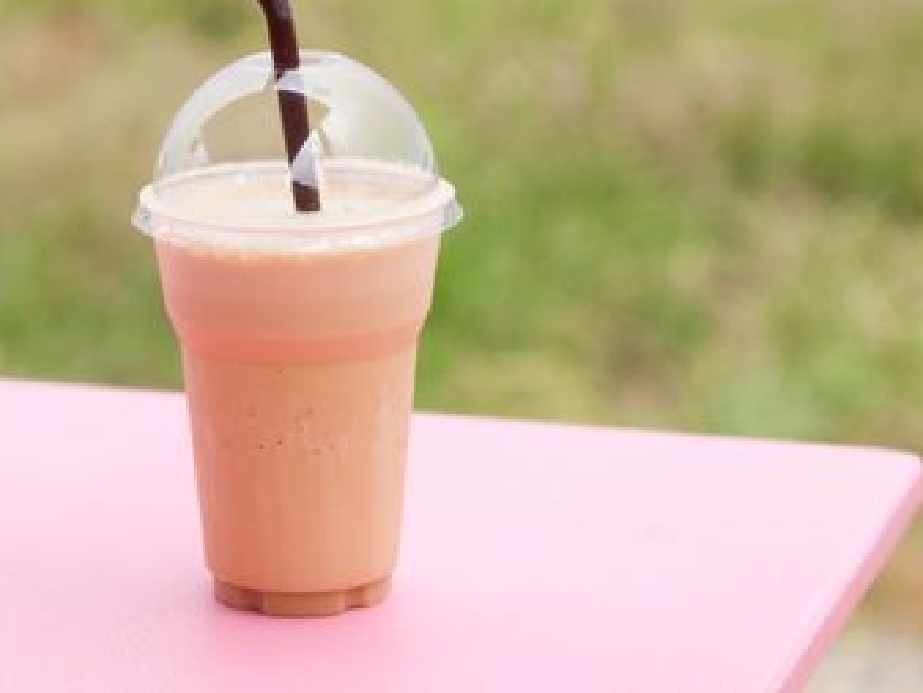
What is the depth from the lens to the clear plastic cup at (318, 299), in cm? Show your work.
Opposite edges: (261, 51), (379, 601)
True size across the line of sight: about 17.2 cm
Size in the image = sqrt((379 - 261)^2 + (601 - 51)^2) = 563 px
Focal length: about 3350 px
Distance from the camera = focal length * true size / size in the image = 3350 * 17.2 / 563 = 102.3 cm
